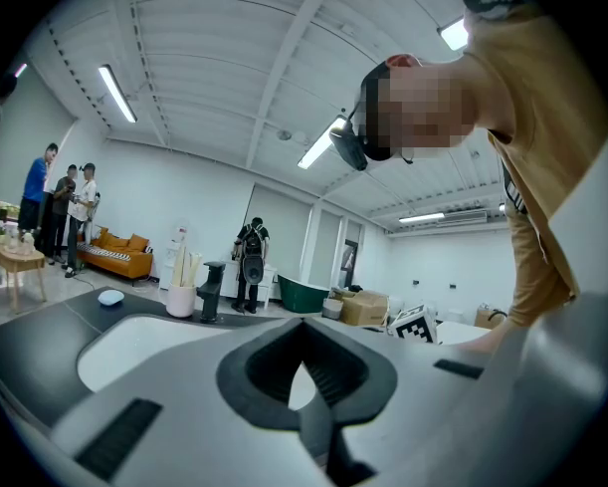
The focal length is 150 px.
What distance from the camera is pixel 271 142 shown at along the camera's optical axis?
2319 mm

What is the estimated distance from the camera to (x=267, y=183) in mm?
3305

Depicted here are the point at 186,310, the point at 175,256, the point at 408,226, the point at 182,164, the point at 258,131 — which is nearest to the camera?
the point at 186,310

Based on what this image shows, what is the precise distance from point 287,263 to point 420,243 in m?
4.146

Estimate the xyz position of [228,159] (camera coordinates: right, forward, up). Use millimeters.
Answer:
(-1560, 2694, 1746)

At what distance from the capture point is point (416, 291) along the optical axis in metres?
3.846

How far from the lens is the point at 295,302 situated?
2693 mm

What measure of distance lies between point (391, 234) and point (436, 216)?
197.4 cm

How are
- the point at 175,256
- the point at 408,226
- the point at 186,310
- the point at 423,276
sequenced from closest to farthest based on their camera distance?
the point at 186,310, the point at 175,256, the point at 423,276, the point at 408,226

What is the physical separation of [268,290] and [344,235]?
8.582 ft

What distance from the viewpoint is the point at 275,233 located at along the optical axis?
3.428 metres

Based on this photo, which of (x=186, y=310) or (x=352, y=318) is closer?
(x=186, y=310)

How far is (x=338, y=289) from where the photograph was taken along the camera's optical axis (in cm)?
340.2

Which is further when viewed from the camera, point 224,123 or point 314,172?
point 314,172

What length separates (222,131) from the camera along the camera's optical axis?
2.083 m

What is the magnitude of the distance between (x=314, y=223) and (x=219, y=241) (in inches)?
89.40

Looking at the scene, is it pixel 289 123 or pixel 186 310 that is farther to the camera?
pixel 289 123

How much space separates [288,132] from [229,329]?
211.3 cm

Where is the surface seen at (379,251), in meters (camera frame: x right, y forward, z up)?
(2.595, 4.850, -0.268)

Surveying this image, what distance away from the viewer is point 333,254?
13.523 ft

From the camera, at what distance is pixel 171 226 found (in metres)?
2.327

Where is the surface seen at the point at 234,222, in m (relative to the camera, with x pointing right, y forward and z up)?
(-1.451, 2.948, 0.441)

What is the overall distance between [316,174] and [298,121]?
4.534 ft
